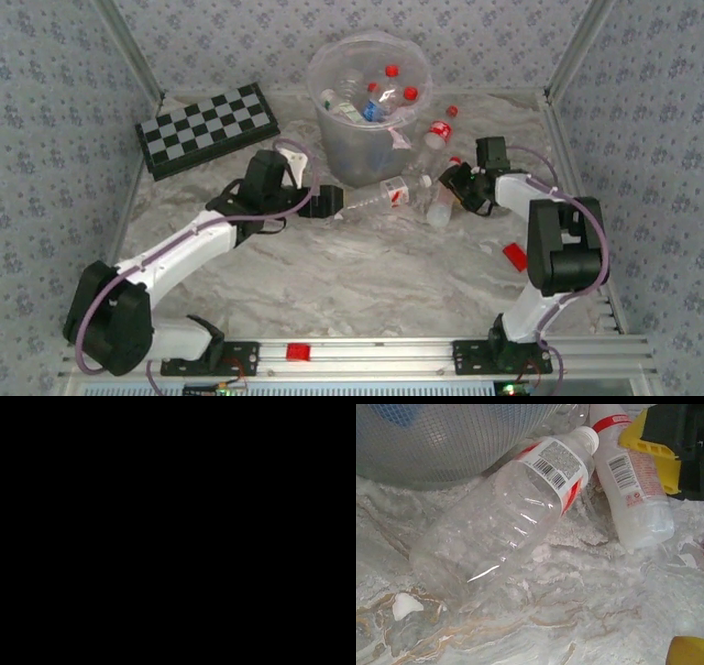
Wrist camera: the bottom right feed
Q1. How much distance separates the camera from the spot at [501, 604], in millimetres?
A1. 268

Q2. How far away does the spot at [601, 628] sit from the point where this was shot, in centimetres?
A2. 31.9

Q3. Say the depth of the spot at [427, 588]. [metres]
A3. 0.225

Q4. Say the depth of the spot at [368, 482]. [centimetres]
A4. 23.6

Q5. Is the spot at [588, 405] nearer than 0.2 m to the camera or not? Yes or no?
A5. no

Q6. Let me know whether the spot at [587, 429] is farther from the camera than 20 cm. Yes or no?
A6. yes

